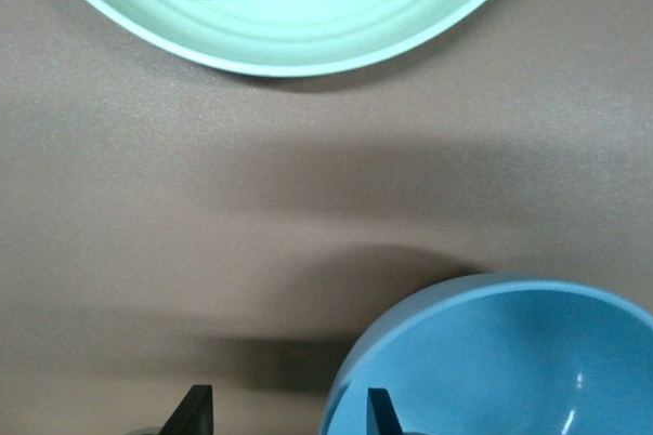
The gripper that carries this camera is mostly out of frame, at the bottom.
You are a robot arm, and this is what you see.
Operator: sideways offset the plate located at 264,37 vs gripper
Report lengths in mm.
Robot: Left: 8 mm
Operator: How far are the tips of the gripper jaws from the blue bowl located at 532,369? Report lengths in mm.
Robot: 114 mm
